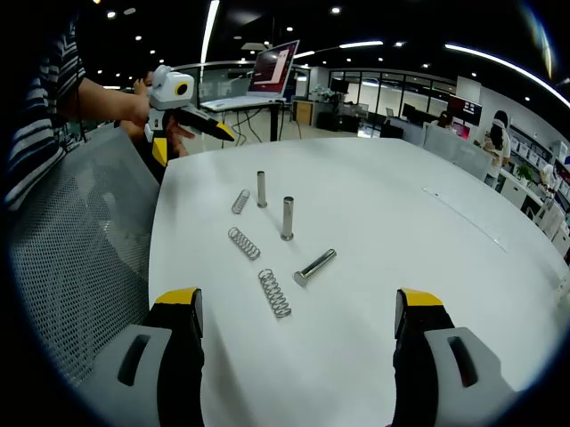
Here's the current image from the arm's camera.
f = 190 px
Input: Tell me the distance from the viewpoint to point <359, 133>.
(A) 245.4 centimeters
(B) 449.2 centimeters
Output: (B)
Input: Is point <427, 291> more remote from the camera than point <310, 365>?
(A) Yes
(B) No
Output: (A)
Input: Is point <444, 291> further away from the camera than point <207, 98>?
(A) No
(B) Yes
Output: (A)
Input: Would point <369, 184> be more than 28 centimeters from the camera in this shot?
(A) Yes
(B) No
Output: (A)
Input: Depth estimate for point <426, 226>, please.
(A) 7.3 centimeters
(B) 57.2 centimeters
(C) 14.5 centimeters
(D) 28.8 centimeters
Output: (D)
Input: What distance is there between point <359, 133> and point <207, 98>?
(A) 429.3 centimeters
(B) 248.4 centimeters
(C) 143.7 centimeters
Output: (A)
